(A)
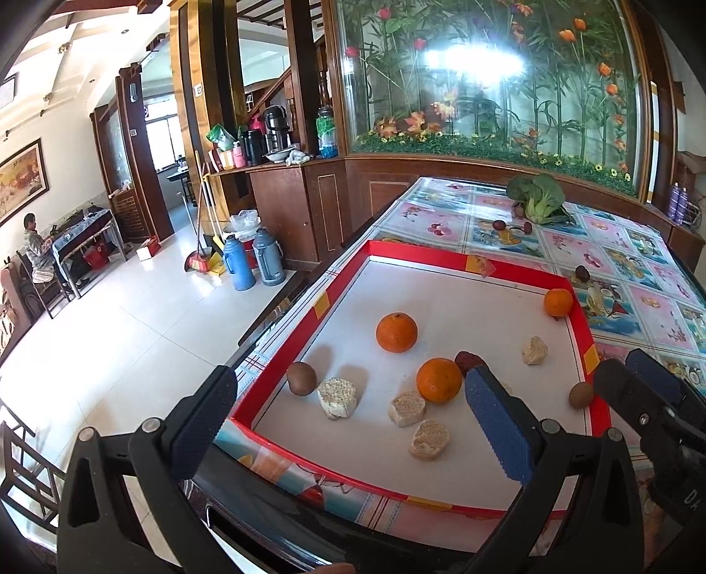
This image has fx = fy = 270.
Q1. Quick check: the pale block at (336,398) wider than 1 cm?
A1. yes

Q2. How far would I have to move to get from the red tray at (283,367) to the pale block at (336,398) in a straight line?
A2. 5.5 cm

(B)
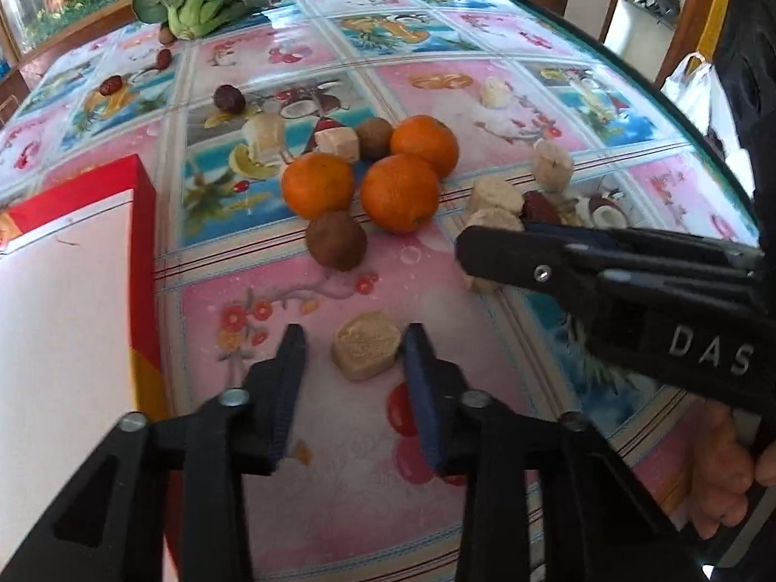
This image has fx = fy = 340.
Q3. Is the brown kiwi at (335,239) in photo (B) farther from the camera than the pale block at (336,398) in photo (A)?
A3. no

